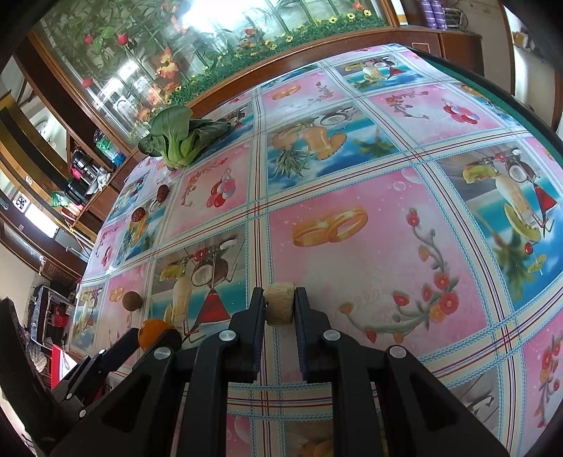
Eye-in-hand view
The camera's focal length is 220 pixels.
Query: From where this photo was taken, how far away is the spot at pixel (440, 131)? Round it. Tell me briefly.
Result: Approximately 0.14 metres.
Query: Distance, the spot at pixel (135, 84) to the spot at pixel (440, 131)? Round it. Answer in a sentence.
Result: It comes to 1.42 metres.
Query: At what distance from the camera does the spot at pixel (99, 186) appear? Round it. Tell me briefly.
Result: Roughly 1.07 metres from the viewpoint.
Query: quick q: the spot at pixel (250, 75) under 0.6 metres from the cam? (Y/N)
Result: N
Query: Please estimate how far the spot at pixel (250, 75) lies from the spot at pixel (219, 311). Round it. Answer in a sentence.
Result: The distance is about 1.12 metres.
